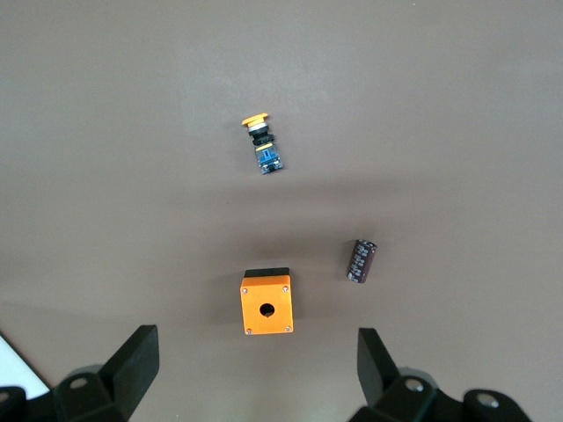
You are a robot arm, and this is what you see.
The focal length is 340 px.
**Question:** Work out how far the spot at pixel (338, 170) is from the camera's viewpoint.
(a) 19.8 inches (b) 39.6 inches
**Answer:** (a)

**Question:** Estimate the distance from the camera to the spot at pixel (301, 258).
(a) 21.1 inches (b) 12.0 inches
**Answer:** (a)

**Question:** Looking at this photo, what's the depth of the spot at pixel (456, 385)?
(a) 2.2 inches (b) 23.3 inches (c) 10.6 inches (d) 4.8 inches
**Answer:** (b)

